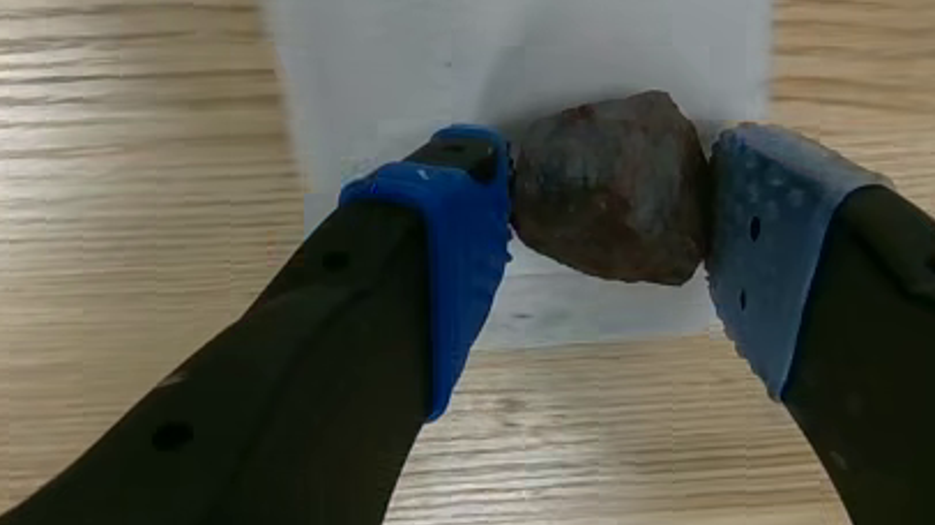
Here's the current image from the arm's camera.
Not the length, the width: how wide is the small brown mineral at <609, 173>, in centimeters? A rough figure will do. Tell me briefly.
The real-world width of the small brown mineral at <609, 173> is close to 3 centimeters.
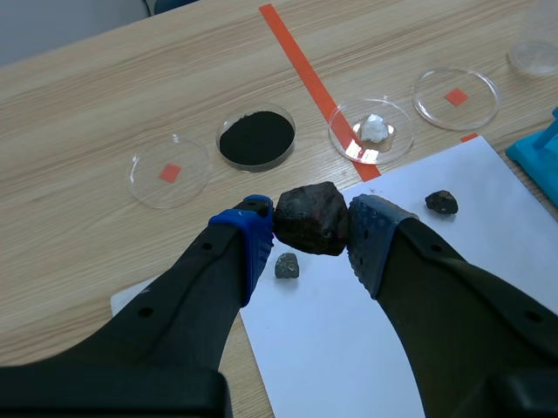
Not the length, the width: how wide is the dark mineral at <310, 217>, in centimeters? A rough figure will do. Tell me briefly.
The real-world width of the dark mineral at <310, 217> is close to 3 centimeters.
